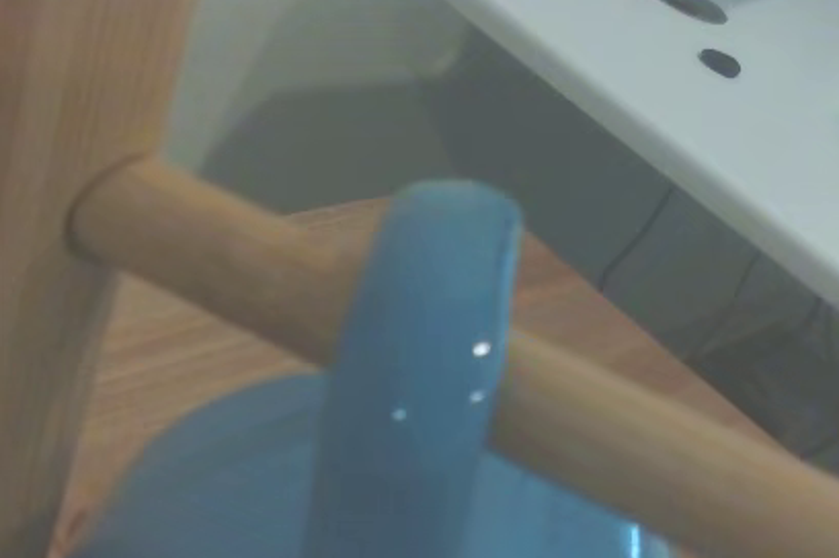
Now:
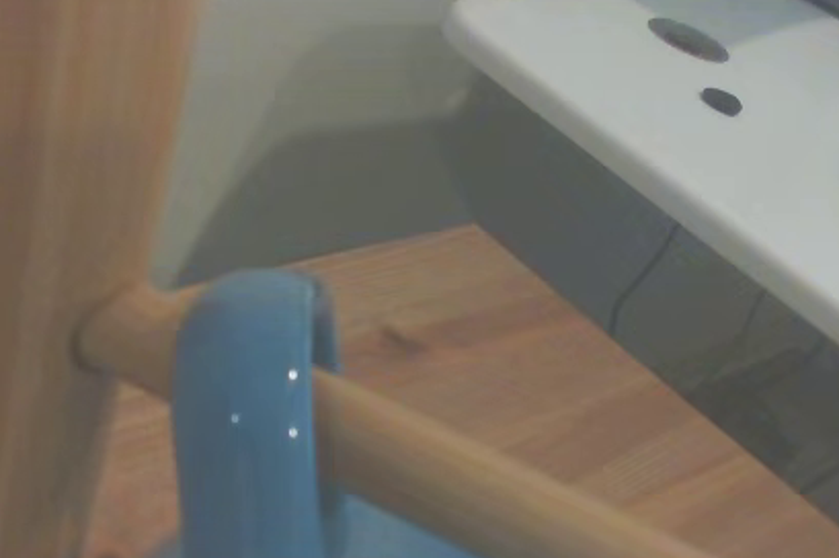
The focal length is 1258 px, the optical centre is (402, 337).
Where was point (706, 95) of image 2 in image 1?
[704, 56]
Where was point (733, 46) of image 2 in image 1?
[730, 8]
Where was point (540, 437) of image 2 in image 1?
hidden
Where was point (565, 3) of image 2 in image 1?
out of view
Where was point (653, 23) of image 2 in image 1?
out of view
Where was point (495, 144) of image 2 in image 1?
[485, 107]
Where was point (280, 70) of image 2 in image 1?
[267, 24]
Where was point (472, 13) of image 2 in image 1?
out of view
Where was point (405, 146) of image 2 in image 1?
[394, 107]
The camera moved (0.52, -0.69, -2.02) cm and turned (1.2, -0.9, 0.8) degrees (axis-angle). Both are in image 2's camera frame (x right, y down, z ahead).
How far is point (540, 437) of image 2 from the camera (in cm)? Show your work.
Match in image 1: hidden, so can't triangulate
Depth ≈ 51.1 cm
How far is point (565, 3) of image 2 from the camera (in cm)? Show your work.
Match in image 1: out of view, so can't triangulate
Depth ≈ 92.0 cm
